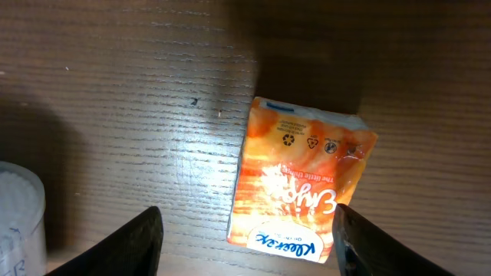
Q1. How far above or below the gripper's pointing line does the orange packet at x=308, y=146 sit in the in-hand camera, in cm?
A1. 2.6 centimeters up

Q2. Relative to my gripper, is the orange packet at x=308, y=146 on the left or the right?
A2. right

Q3. How much more must the gripper move forward for its fingers to be level with the orange packet at x=308, y=146, in cm?
A3. 1.8 centimeters

